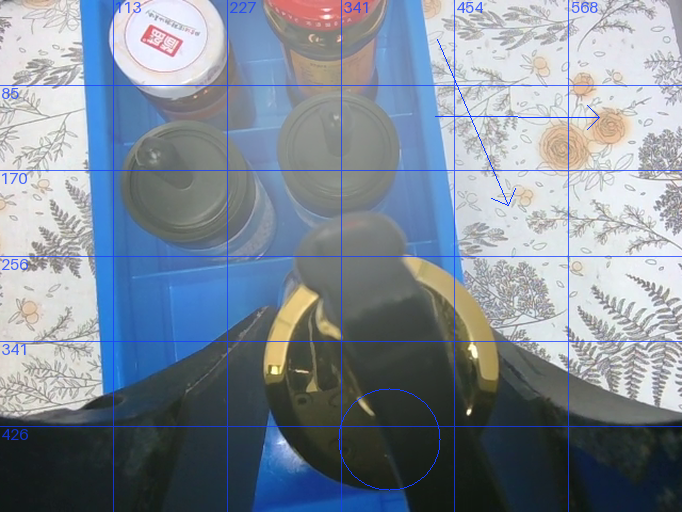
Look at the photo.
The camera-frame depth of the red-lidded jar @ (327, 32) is 0.226 m.
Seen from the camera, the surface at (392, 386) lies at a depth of 0.090 m.
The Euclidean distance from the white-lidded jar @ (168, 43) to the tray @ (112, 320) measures 0.151 m.
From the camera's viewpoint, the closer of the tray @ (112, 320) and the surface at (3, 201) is the tray @ (112, 320).
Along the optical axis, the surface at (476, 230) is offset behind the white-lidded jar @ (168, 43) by 0.089 m.
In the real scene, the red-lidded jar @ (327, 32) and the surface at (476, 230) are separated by 0.182 m, point to point.
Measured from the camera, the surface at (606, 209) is 0.342 m away.
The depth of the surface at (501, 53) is 0.360 m.
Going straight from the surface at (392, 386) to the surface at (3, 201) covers 0.368 m.
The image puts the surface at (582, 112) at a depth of 0.353 m.
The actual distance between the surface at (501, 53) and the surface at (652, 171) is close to 0.150 m.
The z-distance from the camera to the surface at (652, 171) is 0.346 m.
